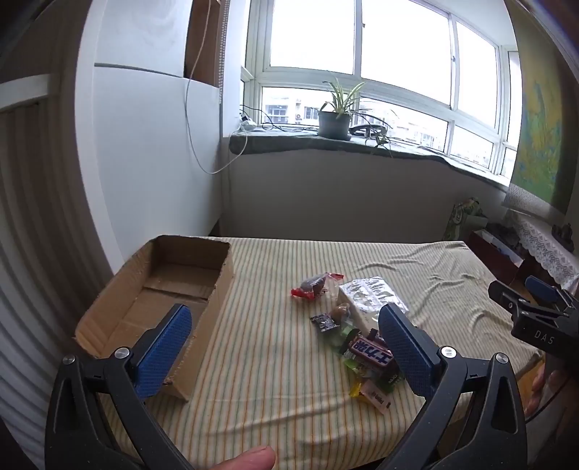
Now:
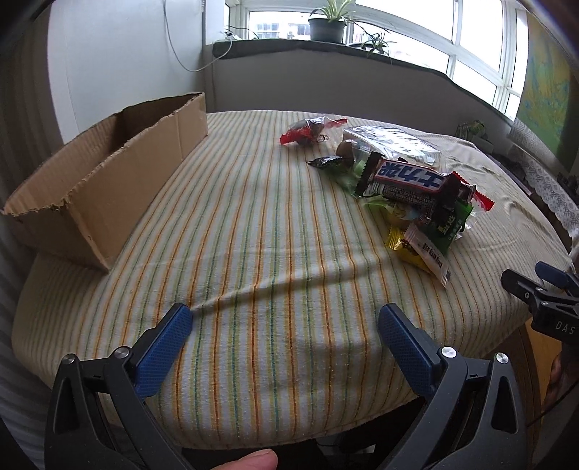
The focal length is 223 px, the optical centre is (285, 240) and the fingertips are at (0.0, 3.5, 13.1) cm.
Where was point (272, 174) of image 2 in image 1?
[286, 335]
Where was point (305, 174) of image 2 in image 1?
[308, 334]
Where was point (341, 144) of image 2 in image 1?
[335, 307]
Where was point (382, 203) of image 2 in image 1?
[353, 366]
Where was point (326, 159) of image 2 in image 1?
[323, 322]
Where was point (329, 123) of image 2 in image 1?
[329, 275]
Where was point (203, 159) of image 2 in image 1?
[235, 311]
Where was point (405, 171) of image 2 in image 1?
[369, 349]
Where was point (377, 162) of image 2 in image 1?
[355, 337]
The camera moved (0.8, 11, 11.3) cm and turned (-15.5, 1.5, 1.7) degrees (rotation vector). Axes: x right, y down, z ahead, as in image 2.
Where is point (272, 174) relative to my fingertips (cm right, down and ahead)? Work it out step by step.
Match in image 1: (286, 335)
Lens distortion: too large to triangulate
Depth ≈ 19.6 cm
Right of the camera ≈ -1.2 cm
Down from the camera ≈ -6.0 cm
Offset = (right, down, depth) − fingertips = (-1.2, -6.0, 19.6) − (0.0, 3.5, 13.1) = (-1.2, -9.5, 6.5) cm
Between the fingers? no
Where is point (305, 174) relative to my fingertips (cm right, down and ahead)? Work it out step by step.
Match in image 1: (308, 334)
Lens distortion: too large to triangulate
Depth ≈ 20.0 cm
Right of the camera ≈ 1.8 cm
Down from the camera ≈ -6.2 cm
Offset = (right, down, depth) − fingertips = (1.8, -6.2, 20.0) − (0.0, 3.5, 13.1) = (1.8, -9.7, 6.9) cm
Between the fingers? no
